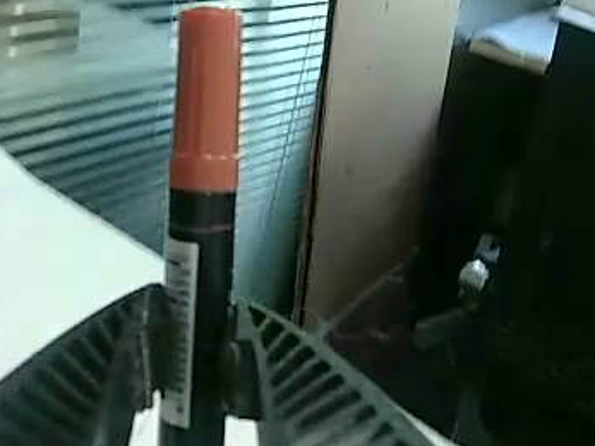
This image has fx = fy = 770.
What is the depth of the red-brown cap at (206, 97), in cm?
12.6
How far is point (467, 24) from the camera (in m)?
1.353
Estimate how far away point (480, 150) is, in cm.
148.7
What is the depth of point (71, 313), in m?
0.541
